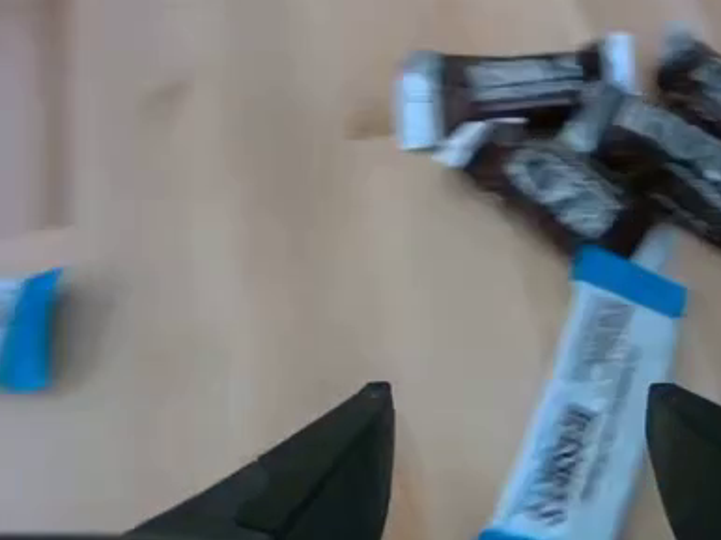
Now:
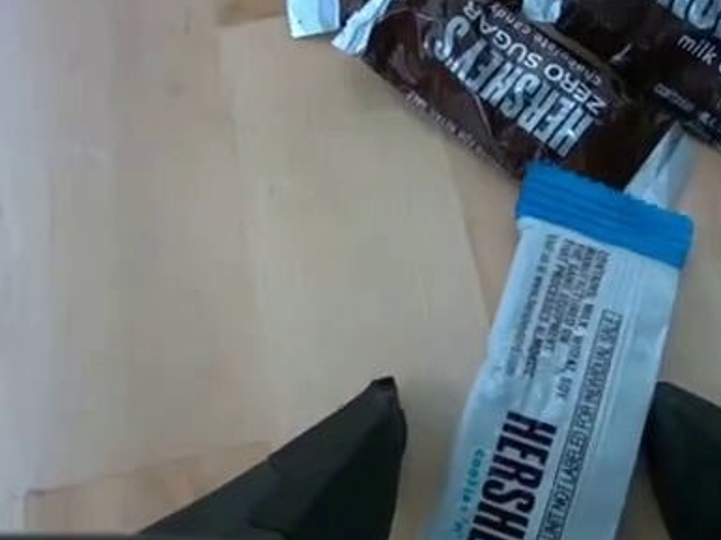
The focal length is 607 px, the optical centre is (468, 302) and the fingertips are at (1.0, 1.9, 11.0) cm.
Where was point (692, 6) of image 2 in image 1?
[678, 144]
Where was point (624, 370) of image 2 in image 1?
[641, 381]
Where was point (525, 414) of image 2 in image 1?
[578, 406]
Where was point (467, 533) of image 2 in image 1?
[538, 477]
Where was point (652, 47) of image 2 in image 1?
[652, 169]
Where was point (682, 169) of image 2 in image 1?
[673, 248]
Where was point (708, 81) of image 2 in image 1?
[686, 190]
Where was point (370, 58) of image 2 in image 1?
[470, 171]
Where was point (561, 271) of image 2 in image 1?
[604, 317]
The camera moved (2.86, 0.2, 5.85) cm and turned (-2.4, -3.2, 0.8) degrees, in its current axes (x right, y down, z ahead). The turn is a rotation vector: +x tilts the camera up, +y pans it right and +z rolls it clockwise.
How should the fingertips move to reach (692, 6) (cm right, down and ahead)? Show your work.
Same point in image 1: (678, 144)
Lens distortion: small
With the camera's turn undone = (678, 144) rotated by (2.4, 3.2, -0.8) degrees = (717, 110)
Parallax in y = 110 − 6 = 104 px
Pixels from centre = 110 − 302 = -192 px
Depth = (focal length × move down − pixels from centre × move ahead) ÷ parallax = (607 × 0.2 − (-192) × 5.85) ÷ 104 = (121.4 − (-1123.2)) ÷ 104 = 1244.6 ÷ 104 = 12.0 cm
Right of the camera = (x − centre x) × depth ÷ focal length = (692 − 468) × 12.0 ÷ 607 = 4.4 cm
Down from the camera = (y − centre y) × depth ÷ focal length = (6 − 302) × 12.0 ÷ 607 = -5.9 cm
Offset = (right, down, depth) − fingertips = (4.4, -5.9, 12.0) − (1.0, 1.9, 11.0) = (3.4, -7.8, 1.0) cm
Between the fingers? no
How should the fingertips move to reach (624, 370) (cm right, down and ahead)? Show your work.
Same point in image 1: (641, 381)
Lens distortion: small
With the camera's turn undone = (641, 381) rotated by (2.4, 3.2, -0.8) degrees = (678, 354)
Parallax in x = 678 − 624 = 54 px
Pixels from centre = 678 − 468 = 210 px
Depth = (focal length × move right − pixels from centre × move ahead) ÷ parallax = (607 × 2.86 − 210 × 5.85) ÷ 54 = (1736.02 − 1228.5) ÷ 54 = 507.52 ÷ 54 = 9.4 cm
Right of the camera = (x − centre x) × depth ÷ focal length = (624 − 468) × 9.4 ÷ 607 = 2.4 cm
Down from the camera = (y − centre y) × depth ÷ focal length = (370 − 302) × 9.4 ÷ 607 = 1.1 cm
Offset = (right, down, depth) − fingertips = (2.4, 1.1, 9.4) − (1.0, 1.9, 11.0) = (1.4, -0.8, -1.6) cm
Between the fingers? maybe
